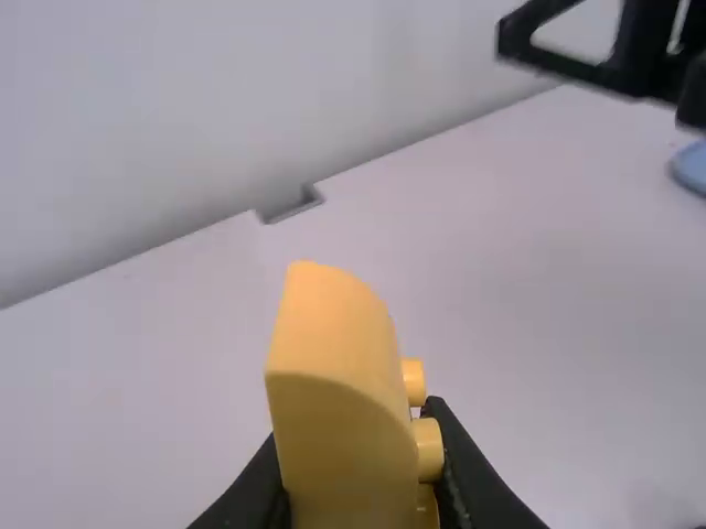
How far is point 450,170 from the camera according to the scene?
0.458m

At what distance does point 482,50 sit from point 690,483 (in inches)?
17.14

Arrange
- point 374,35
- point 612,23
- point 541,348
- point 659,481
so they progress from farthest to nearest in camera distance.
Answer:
point 612,23, point 374,35, point 541,348, point 659,481

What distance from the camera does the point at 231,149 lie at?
0.393m

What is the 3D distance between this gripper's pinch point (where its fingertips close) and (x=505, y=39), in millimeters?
160

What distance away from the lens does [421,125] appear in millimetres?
500

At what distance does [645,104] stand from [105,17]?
58.9cm

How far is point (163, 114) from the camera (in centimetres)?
34.1

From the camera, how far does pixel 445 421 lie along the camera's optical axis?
8.2 centimetres

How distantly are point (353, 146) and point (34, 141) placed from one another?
0.280 meters

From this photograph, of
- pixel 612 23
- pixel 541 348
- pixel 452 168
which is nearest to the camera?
pixel 541 348

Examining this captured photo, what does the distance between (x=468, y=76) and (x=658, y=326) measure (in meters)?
0.326

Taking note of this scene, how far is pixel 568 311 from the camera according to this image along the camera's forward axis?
342 mm

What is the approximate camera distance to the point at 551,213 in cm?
41.4

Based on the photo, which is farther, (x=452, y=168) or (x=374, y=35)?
(x=452, y=168)

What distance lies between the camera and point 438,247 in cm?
38.7

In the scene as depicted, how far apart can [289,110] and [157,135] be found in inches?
4.62

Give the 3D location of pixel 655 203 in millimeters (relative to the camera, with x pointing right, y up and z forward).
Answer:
(290, 65, 422)

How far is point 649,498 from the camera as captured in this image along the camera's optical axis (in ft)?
0.839

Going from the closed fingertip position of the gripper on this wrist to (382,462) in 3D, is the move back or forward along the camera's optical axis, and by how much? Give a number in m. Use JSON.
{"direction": "back", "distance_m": 0.030}

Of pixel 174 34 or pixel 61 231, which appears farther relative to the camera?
pixel 61 231

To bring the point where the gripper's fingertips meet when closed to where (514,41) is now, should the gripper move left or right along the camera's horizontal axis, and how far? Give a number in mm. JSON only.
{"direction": "right", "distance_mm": 61}

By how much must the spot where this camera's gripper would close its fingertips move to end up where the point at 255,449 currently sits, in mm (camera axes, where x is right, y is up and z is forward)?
(-69, -82, 181)

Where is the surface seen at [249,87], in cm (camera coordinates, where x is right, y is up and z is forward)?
(-9.6, 15.4, 36.4)

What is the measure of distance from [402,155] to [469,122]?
0.108 m

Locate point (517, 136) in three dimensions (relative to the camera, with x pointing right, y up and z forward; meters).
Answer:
(0.180, 0.154, 0.497)

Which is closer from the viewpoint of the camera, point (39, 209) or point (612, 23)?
point (39, 209)
